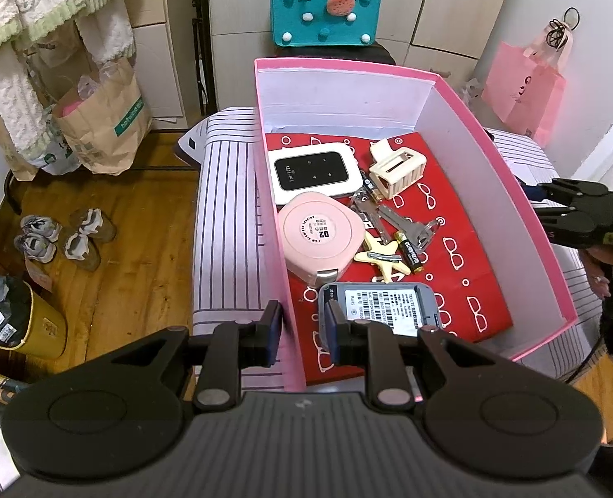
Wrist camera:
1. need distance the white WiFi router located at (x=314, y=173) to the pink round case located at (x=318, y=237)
7.8 centimetres
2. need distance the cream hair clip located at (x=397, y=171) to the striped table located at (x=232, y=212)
16.8 centimetres
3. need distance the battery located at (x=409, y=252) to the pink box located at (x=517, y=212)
10.6 centimetres
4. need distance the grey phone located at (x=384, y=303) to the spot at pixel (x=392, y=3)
103.7 centimetres
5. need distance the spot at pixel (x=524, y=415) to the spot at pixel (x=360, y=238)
21.4 centimetres
